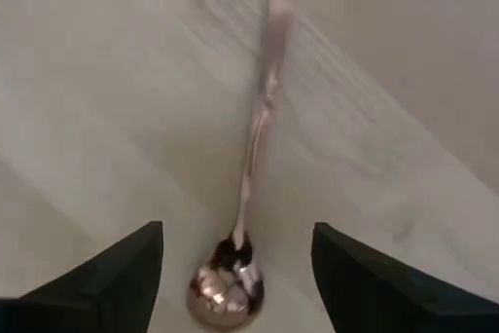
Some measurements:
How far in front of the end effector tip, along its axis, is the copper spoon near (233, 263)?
3 cm

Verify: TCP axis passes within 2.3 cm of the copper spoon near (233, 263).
no

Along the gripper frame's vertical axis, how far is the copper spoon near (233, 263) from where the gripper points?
4 cm down

